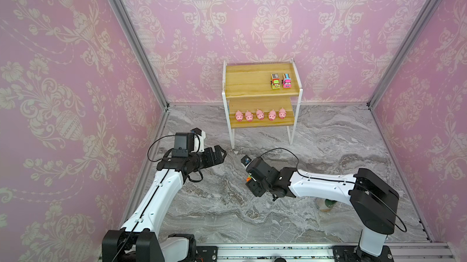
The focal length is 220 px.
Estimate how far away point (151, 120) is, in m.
1.156
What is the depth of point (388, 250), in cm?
76.4
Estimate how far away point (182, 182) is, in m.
0.593
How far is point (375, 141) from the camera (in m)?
1.082
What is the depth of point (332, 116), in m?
1.187
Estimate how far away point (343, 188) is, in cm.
49.7
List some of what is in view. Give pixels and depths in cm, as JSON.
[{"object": "pink blue toy truck", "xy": [286, 82], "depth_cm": 81.0}, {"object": "green truck with grille", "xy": [275, 81], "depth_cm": 81.0}, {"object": "wooden two-tier shelf white frame", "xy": [259, 94], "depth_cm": 81.2}, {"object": "aluminium base rail", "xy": [185, 258], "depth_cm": 64.1}]
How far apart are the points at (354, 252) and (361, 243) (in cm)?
15.3
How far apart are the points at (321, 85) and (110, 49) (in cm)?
97.8
